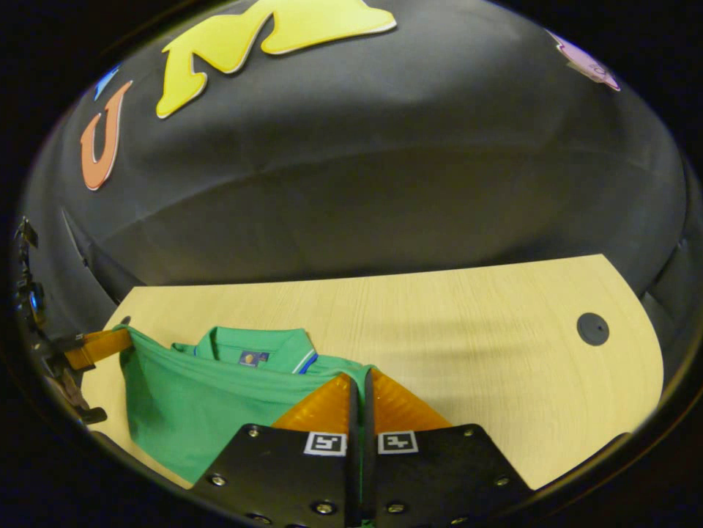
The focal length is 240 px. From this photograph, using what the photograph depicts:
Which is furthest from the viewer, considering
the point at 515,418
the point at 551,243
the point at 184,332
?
the point at 184,332

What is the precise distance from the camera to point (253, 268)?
35.9cm

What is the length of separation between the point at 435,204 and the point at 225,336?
322 millimetres

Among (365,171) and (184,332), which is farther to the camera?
(184,332)

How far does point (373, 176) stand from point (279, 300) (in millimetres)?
223

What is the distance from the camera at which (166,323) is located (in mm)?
323

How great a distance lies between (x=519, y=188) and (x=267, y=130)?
0.967 ft

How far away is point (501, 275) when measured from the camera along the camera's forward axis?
0.872ft

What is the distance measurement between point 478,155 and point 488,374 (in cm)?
24.7

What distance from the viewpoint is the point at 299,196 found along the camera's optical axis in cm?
26.3

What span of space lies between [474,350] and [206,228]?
15.80 inches

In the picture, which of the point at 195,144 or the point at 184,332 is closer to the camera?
the point at 195,144

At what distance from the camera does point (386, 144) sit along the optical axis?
0.207 meters

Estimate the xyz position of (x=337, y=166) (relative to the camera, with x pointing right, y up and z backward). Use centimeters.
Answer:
(-1.6, 11.8, -23.2)

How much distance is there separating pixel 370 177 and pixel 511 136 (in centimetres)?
16.8

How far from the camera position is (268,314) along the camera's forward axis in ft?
0.984

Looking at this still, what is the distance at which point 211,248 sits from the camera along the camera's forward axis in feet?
1.118

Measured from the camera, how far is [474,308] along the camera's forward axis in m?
0.236

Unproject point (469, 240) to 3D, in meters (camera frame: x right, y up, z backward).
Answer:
(0.150, 0.035, -0.273)

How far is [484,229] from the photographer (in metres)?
0.258

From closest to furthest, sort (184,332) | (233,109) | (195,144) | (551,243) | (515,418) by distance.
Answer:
(515,418) → (233,109) → (195,144) → (551,243) → (184,332)

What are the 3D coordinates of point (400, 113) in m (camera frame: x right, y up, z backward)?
(0.045, 0.166, -0.180)
